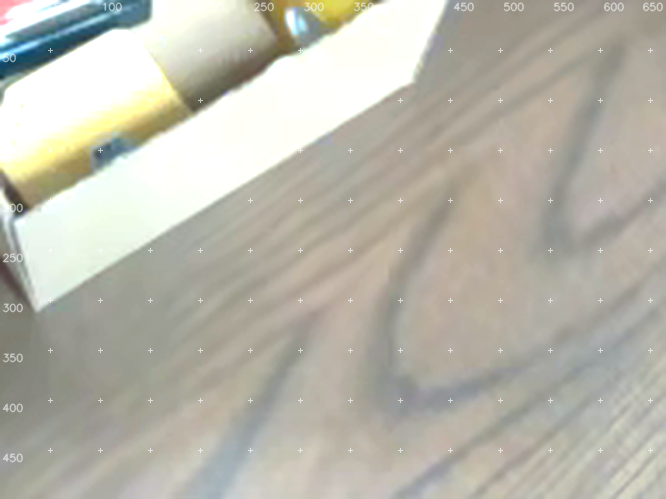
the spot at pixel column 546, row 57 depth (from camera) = 513 millimetres
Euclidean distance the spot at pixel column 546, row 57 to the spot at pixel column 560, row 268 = 99 millimetres
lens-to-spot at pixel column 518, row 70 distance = 508 millimetres
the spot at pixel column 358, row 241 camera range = 470 millimetres
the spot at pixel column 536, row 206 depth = 487 millimetres
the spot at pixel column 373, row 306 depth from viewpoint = 461 millimetres
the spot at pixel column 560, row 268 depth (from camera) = 479 millimetres
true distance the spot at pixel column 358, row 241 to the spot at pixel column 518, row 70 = 111 millimetres
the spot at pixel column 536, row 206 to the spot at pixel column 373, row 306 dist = 84 millimetres
